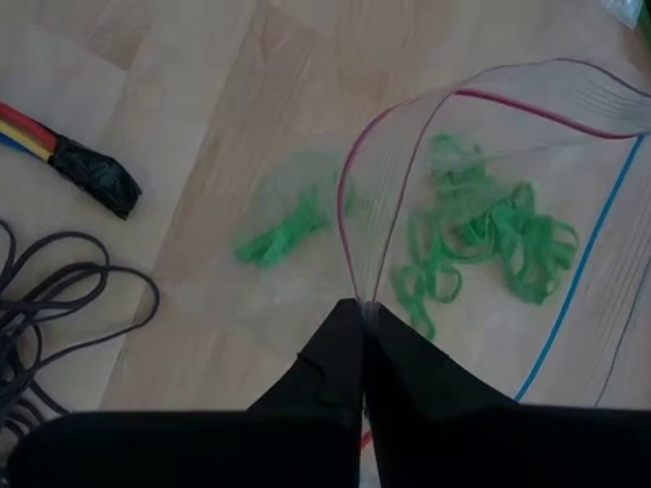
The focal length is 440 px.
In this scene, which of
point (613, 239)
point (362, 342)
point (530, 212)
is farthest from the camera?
point (613, 239)

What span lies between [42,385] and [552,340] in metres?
0.335

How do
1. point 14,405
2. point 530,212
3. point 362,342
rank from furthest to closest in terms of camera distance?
point 530,212, point 14,405, point 362,342

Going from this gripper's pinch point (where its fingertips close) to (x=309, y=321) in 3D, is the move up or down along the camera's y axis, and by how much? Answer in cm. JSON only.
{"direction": "down", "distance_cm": 2.5}

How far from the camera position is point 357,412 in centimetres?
6.0

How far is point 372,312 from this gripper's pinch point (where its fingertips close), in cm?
1.6

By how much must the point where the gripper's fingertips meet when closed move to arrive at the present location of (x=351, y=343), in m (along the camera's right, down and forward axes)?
(-0.003, -0.001, -0.030)

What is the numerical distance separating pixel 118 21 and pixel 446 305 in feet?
0.802

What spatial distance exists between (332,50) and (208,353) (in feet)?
0.585

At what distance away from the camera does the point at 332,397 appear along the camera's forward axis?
0.199ft

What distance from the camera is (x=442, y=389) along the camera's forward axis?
6.2cm

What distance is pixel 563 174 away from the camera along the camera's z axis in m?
0.333

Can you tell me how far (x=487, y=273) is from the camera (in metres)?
0.306

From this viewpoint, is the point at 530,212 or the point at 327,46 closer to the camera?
the point at 327,46

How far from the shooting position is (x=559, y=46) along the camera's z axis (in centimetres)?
32.2

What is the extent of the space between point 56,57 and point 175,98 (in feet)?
0.171

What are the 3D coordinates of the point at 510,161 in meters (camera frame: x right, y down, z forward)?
(0.129, -0.057, 0.309)

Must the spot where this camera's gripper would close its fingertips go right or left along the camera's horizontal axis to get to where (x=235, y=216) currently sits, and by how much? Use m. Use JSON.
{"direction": "left", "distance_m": 0.055}

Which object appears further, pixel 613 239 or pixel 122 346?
pixel 613 239

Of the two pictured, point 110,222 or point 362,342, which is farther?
point 110,222

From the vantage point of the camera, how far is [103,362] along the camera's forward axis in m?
0.206

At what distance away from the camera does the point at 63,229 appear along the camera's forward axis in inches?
7.71

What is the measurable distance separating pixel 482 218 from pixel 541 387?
14.4cm

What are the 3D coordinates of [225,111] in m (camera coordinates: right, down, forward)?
(-0.051, -0.067, 0.224)

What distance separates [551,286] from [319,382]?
320 millimetres

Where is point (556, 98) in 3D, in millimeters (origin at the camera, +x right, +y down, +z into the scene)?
(169, -106, 325)

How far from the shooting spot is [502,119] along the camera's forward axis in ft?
0.997
